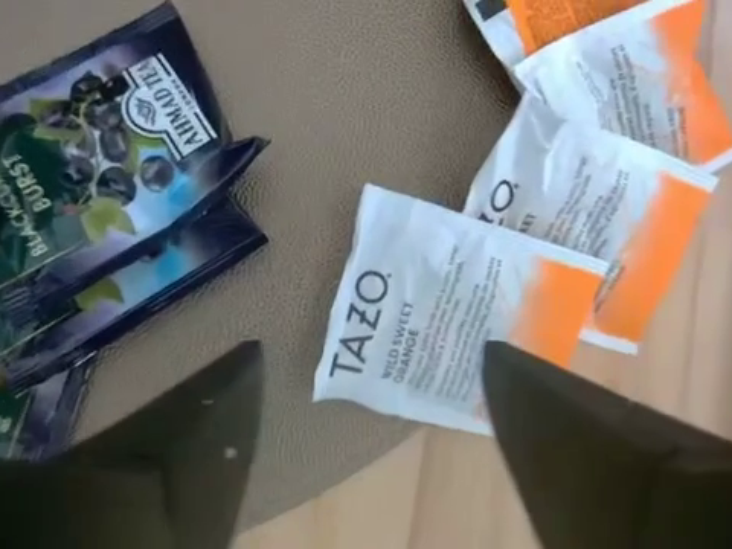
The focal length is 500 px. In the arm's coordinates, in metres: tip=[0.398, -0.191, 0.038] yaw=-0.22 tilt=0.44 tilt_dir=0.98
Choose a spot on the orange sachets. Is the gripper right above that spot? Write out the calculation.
Orange sachets: at (459, 311)
Going straight down, the gripper lands at: (346, 346)
Error right in the picture ≈ 0.033 m
Error up in the picture ≈ 0.010 m
Picture right, in the arm's axes = (cos(yaw), sin(yaw)) = (cos(-0.22), sin(-0.22)) = (0.976, -0.218)
Picture up, in the arm's axes = (-sin(yaw), cos(yaw)) = (0.218, 0.976)
Move = error right * picture right + error up * picture up = 0.033 * (0.976, -0.218) + 0.010 * (0.218, 0.976) = (0.034, 0.003) m
Goal = tip + move = (0.398, -0.191) + (0.034, 0.003) = (0.432, -0.188) m
Length of the move = sqrt(0.034^2 + 0.003^2) = 0.034 m
Lined up (within 0.02 m)? 0.034 >= 0.02, so no
